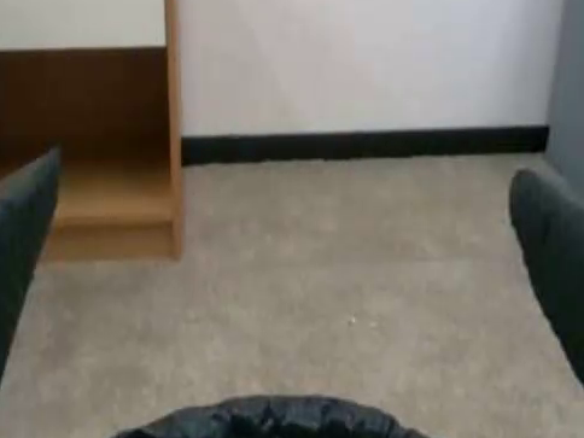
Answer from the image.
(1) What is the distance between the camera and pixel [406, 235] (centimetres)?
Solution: Around 108 centimetres.
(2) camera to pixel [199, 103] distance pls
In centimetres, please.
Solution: Around 123 centimetres.
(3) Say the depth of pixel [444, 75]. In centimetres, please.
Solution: Around 130 centimetres.
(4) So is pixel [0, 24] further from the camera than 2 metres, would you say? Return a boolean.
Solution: False
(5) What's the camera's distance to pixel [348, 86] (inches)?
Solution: Around 50 inches.
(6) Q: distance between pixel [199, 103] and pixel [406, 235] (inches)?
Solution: Around 19 inches.
